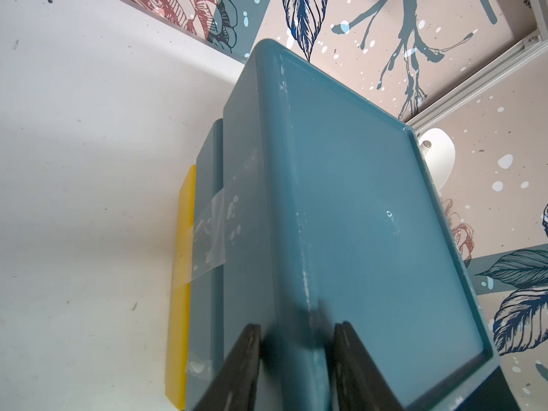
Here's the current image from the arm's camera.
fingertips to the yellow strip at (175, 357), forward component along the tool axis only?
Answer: 6.5 centimeters
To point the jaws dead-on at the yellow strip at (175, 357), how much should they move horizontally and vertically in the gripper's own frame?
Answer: 11.2 centimeters left; 12.6 centimeters down
